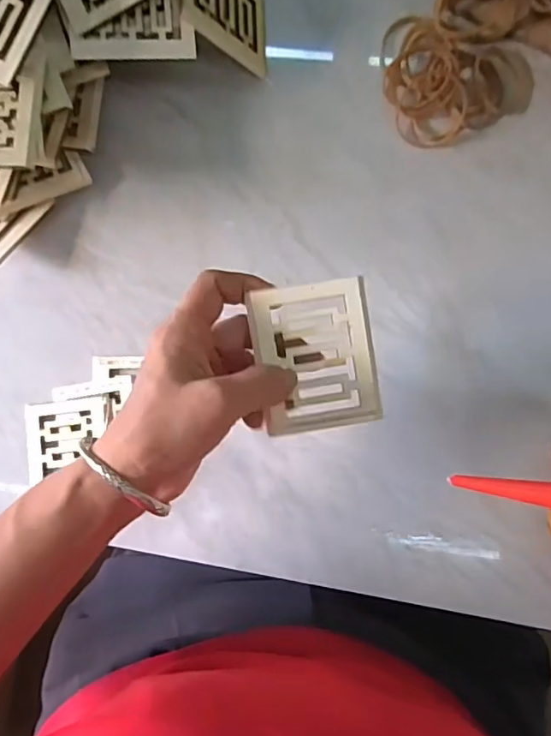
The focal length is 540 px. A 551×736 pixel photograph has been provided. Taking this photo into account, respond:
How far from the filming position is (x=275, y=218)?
0.416m

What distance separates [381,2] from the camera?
433 mm

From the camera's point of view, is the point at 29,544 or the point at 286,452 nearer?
the point at 29,544

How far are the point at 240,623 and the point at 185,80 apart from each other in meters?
0.407

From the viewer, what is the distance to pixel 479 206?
410 millimetres

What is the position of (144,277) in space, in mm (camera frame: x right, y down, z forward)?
(-99, -67, 412)

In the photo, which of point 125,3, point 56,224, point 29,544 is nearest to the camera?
point 29,544

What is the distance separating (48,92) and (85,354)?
0.560ft

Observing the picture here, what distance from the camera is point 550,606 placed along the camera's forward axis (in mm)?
361

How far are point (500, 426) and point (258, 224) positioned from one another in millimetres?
230

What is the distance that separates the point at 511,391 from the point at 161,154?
0.314 meters

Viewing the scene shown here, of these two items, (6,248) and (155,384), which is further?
(6,248)

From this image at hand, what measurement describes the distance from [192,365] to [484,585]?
0.859ft

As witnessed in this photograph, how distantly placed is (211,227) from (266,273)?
0.186 feet

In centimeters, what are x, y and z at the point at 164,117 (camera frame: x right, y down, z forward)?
(-8.5, -18.9, 42.6)

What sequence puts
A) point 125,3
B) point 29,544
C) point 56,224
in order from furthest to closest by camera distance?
point 56,224 → point 125,3 → point 29,544

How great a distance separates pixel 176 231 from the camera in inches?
16.45

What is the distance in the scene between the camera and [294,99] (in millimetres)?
429

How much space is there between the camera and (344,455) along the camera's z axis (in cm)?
38.2

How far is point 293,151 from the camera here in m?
0.424

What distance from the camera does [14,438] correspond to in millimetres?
392

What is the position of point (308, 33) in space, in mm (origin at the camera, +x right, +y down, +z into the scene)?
(25, -253, 434)

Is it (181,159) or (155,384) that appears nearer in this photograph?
(155,384)
